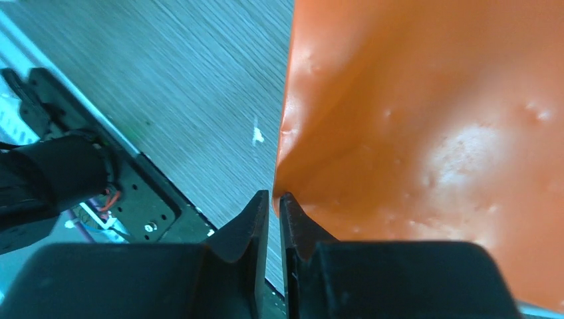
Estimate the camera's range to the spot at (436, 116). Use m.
0.157 meters

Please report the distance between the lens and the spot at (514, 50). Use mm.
143 millimeters

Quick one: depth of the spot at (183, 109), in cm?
23.8 centimeters

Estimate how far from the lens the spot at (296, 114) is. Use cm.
13.3 centimeters

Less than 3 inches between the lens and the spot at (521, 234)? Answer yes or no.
no

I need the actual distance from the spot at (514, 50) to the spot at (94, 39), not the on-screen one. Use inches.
11.9 inches

